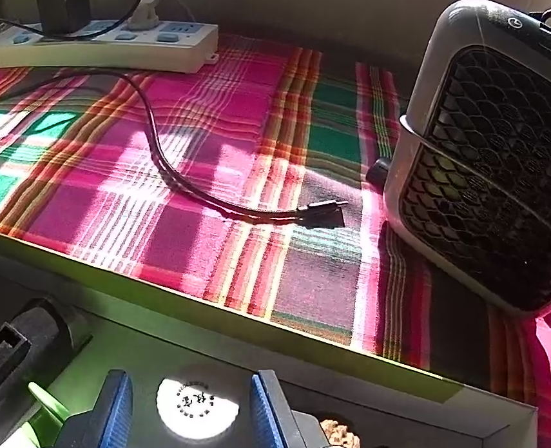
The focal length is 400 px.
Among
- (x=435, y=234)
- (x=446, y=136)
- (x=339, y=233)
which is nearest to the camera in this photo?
(x=446, y=136)

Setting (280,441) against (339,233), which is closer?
(280,441)

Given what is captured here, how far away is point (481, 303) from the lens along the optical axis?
188 mm

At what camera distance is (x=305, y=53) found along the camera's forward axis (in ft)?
1.276

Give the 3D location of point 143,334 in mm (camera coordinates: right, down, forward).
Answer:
(-51, 43, 144)

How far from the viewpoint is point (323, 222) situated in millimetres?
207

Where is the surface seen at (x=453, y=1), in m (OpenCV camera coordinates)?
(0.215, -0.255, 0.369)

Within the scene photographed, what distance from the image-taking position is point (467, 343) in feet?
0.559

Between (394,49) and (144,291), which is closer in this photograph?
(144,291)

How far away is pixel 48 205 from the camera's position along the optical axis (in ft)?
0.613

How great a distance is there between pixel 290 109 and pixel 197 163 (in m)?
0.101

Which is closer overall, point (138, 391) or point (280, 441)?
point (280, 441)

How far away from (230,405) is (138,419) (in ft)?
0.121

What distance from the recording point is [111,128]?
0.243 metres

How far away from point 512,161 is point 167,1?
352mm

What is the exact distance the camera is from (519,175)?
14.5 centimetres

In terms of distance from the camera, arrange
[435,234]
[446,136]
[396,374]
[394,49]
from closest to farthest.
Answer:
[396,374], [446,136], [435,234], [394,49]

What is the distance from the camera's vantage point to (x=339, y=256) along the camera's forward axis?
19.3 centimetres

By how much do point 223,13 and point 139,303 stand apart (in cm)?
42.6

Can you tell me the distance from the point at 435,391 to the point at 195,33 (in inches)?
12.94

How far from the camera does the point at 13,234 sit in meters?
0.170

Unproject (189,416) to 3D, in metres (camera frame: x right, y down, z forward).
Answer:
(-0.025, 0.059, 0.110)

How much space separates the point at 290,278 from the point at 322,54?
0.304 m
